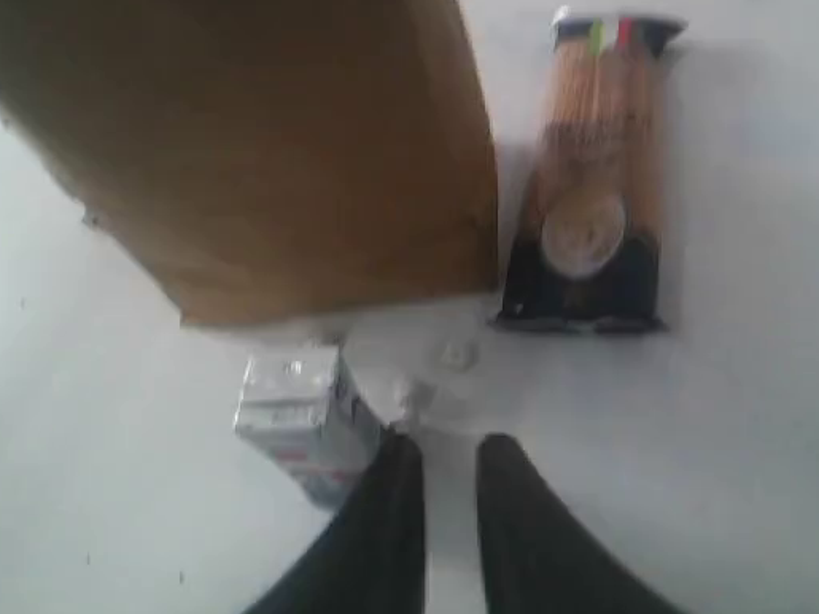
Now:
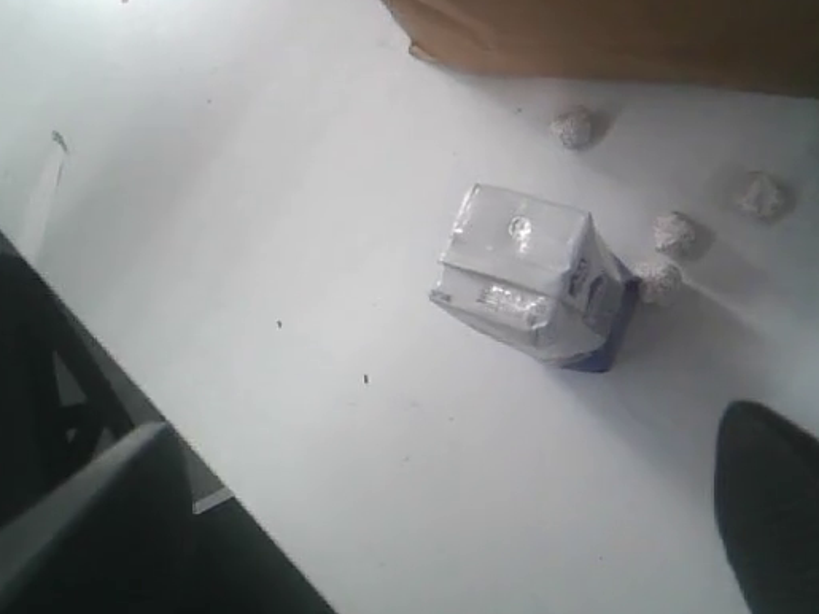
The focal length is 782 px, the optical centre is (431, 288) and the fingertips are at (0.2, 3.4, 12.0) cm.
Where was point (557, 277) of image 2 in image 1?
[326, 388]
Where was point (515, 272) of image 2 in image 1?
[295, 393]
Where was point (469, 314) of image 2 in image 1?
[266, 435]
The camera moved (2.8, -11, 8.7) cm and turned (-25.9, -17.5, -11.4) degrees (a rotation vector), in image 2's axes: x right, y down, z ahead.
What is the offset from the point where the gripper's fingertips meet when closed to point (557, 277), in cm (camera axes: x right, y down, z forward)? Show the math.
In image 1: (326, 388)
Lens distortion: small
Corrected for the turn = (326, 388) rotated by (25.9, 17.5, 11.4) degrees = (589, 24)
Disparity in y = 24 − 277 = -253 px
Pixels from centre = 24 − 288 = -264 px
Depth = (focal length × move down − pixels from centre × move ahead) ÷ disparity = (782 × (-11) − (-264) × 8.7) ÷ (-253) = (-8602 − (-2296.8)) ÷ (-253) = -6305.2 ÷ (-253) = 24.9 cm
Right of the camera = (x − centre x) × depth ÷ focal length = (557 − 431) × 24.9 ÷ 782 = 4.0 cm
Down from the camera = (y − centre y) × depth ÷ focal length = (277 − 288) × 24.9 ÷ 782 = -0.4 cm
Offset = (right, down, depth) − fingertips = (4.0, -0.4, 24.9) − (0.2, 3.4, 12.0) = (3.8, -3.8, 12.9) cm
Would the fingertips close on that exact spot? no
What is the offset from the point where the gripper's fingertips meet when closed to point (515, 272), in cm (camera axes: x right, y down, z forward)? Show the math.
In image 1: (295, 393)
Lens distortion: small
Corrected for the turn = (295, 393) rotated by (25.9, 17.5, 11.4) degrees = (556, 24)
Disparity in y = 24 − 272 = -248 px
Pixels from centre = 24 − 288 = -264 px
Depth = (focal length × move down − pixels from centre × move ahead) ÷ disparity = (782 × (-11) − (-264) × 8.7) ÷ (-248) = (-8602 − (-2296.8)) ÷ (-248) = -6305.2 ÷ (-248) = 25.4 cm
Right of the camera = (x − centre x) × depth ÷ focal length = (515 − 431) × 25.4 ÷ 782 = 2.7 cm
Down from the camera = (y − centre y) × depth ÷ focal length = (272 − 288) × 25.4 ÷ 782 = -0.5 cm
Offset = (right, down, depth) − fingertips = (2.7, -0.5, 25.4) − (0.2, 3.4, 12.0) = (2.5, -3.9, 13.4) cm
Would the fingertips close on that exact spot? no
